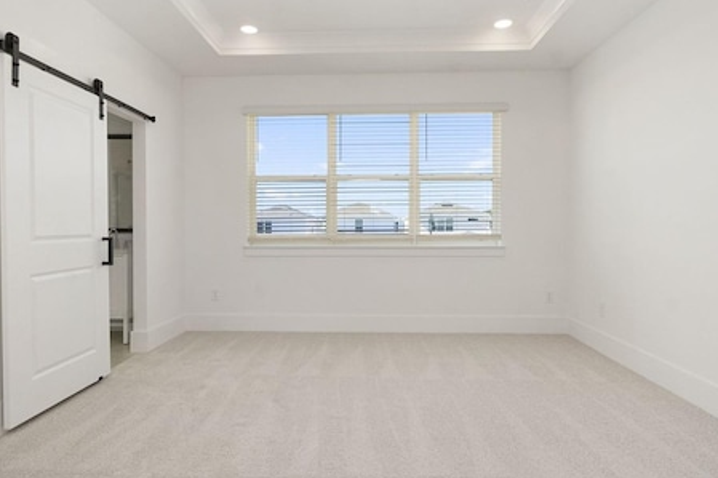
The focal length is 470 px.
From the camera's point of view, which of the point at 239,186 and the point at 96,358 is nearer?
the point at 96,358

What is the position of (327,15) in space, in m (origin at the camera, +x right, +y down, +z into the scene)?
(-0.26, -1.83, 3.76)

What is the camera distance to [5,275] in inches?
96.9

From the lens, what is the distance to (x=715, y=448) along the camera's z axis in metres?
2.37

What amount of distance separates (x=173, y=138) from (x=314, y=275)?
79.3 inches

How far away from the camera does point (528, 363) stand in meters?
3.82

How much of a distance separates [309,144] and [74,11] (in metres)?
2.41

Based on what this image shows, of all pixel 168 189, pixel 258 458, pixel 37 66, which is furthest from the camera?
pixel 168 189

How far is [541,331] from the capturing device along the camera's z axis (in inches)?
191

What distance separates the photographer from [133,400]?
298 centimetres

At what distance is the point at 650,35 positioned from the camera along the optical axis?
3377 mm

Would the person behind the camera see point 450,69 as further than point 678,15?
Yes

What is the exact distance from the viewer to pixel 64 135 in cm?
291

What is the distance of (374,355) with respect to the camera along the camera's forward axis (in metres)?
4.03

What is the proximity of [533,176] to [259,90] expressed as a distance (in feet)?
9.83

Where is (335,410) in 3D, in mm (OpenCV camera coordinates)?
(-146, 1018, 2837)

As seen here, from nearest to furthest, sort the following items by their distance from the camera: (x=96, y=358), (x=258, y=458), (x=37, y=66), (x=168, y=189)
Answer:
(x=258, y=458)
(x=37, y=66)
(x=96, y=358)
(x=168, y=189)

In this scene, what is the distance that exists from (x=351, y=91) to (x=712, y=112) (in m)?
3.12

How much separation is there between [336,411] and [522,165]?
326 centimetres

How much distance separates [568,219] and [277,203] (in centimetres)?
303

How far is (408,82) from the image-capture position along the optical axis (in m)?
4.85

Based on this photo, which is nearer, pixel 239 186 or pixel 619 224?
pixel 619 224

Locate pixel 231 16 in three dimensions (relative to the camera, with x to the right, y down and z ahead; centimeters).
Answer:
(-105, -183, 378)
